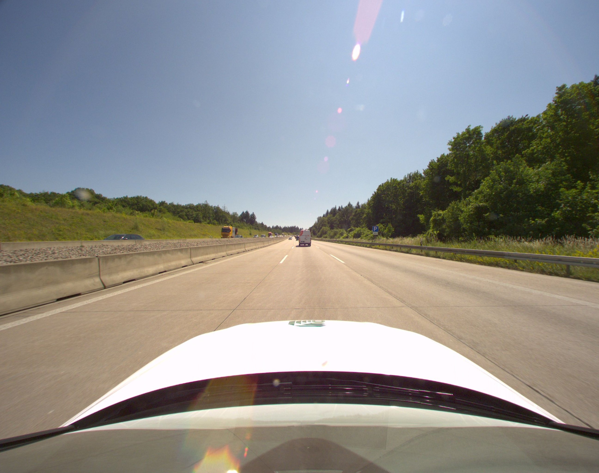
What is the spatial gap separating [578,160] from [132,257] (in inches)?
1796

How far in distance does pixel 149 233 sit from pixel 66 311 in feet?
160

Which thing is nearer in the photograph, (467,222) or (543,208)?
(543,208)

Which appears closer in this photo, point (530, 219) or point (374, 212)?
point (530, 219)

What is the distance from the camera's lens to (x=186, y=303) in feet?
17.1

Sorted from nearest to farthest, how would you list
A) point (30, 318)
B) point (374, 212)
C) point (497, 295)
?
1. point (30, 318)
2. point (497, 295)
3. point (374, 212)

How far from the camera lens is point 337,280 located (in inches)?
309

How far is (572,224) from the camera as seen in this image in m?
15.9

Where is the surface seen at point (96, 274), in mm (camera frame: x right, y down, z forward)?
(-6327, 1179, 6848)

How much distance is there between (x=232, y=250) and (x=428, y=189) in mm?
44767

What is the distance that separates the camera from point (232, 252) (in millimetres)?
20510

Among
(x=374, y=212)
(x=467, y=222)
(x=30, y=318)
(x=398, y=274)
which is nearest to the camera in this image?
(x=30, y=318)

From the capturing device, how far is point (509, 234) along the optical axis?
60.6 feet

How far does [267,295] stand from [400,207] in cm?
6633

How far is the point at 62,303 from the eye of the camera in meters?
5.47

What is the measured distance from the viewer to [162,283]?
7.76 m

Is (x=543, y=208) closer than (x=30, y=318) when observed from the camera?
No

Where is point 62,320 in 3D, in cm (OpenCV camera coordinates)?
(-457, 159, 425)

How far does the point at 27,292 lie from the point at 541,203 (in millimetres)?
28809

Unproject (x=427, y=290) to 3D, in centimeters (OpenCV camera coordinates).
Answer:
(343, 151, 621)

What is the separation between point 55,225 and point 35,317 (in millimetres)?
38679

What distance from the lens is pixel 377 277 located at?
8320mm

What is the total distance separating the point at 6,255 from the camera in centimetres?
666
